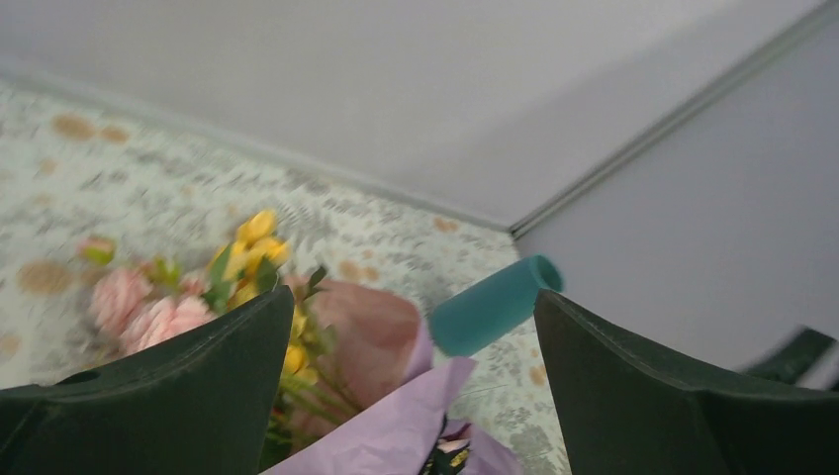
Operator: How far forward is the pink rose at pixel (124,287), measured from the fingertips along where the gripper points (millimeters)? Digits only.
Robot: 133
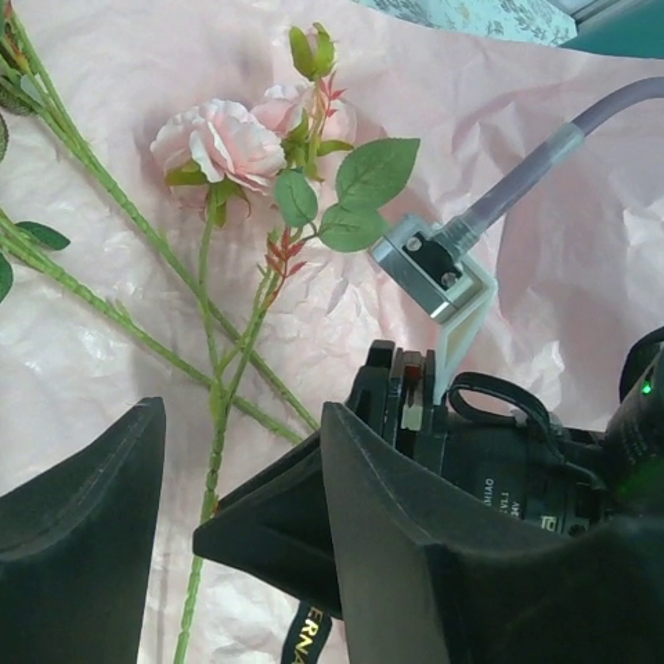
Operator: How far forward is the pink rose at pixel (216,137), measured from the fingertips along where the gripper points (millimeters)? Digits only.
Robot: 206
